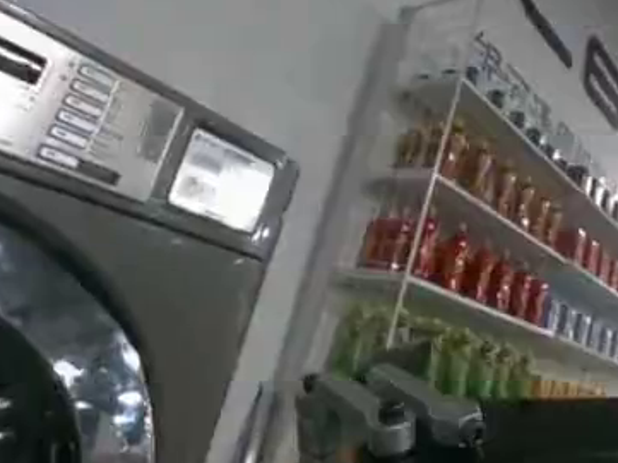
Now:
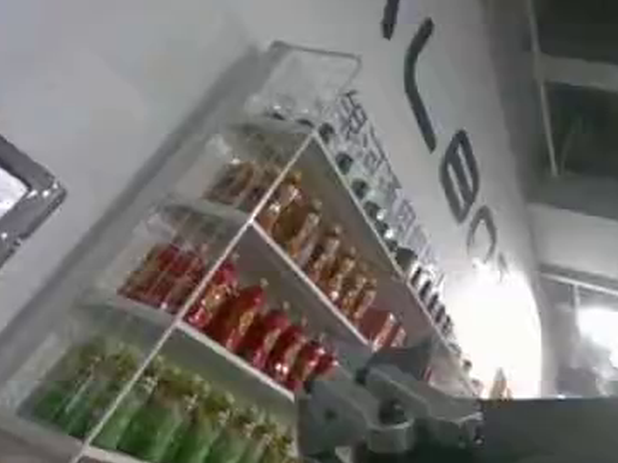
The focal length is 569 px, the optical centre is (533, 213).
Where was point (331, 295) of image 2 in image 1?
[523, 225]
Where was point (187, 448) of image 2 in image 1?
[449, 380]
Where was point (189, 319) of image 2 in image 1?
[415, 272]
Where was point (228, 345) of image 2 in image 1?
[453, 287]
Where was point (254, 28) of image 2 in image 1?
[379, 3]
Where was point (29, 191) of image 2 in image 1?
[271, 168]
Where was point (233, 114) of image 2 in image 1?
[390, 86]
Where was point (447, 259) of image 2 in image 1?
[616, 169]
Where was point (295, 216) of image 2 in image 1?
[469, 162]
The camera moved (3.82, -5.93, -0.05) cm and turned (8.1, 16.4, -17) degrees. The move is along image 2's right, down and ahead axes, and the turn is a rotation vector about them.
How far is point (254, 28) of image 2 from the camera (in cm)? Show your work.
In image 1: (379, 3)
Lens distortion: small
Corrected for the turn = (379, 3) rotated by (-8.1, -16.4, 17) degrees = (264, 10)
Parallax in y = 10 - 28 = -18 px
Pixels from centre = 10 - 213 = -203 px
Depth = (focal length · move down - pixels from centre · move ahead) / parallax = (569 · (-5.93) - (-203) · (-0.05)) / (-18) = (-3374.17 - 10.15) / (-18) = -3384.32 / (-18) = 188.0 cm
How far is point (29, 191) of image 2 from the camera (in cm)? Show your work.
In image 1: (271, 168)
Lens distortion: too large to triangulate
Estimated depth ≈ 55.9 cm
